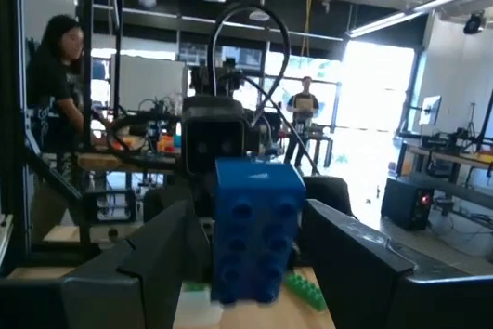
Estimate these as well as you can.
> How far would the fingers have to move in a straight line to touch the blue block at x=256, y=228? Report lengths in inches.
0.2
